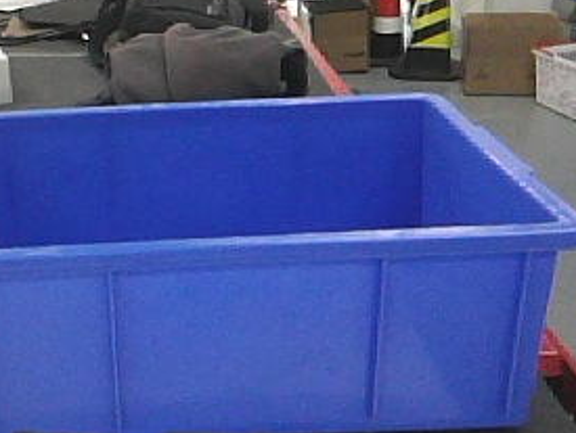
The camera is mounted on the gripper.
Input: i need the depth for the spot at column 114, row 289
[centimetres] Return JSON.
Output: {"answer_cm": 70.7}
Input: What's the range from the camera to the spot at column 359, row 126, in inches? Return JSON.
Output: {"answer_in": 40.9}
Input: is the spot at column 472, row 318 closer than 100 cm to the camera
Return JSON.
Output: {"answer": true}
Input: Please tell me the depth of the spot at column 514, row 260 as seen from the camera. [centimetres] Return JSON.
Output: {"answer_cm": 74.7}
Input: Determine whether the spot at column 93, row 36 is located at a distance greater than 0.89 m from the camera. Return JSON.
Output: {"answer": true}
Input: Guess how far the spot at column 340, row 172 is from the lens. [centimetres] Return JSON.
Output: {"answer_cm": 105.0}
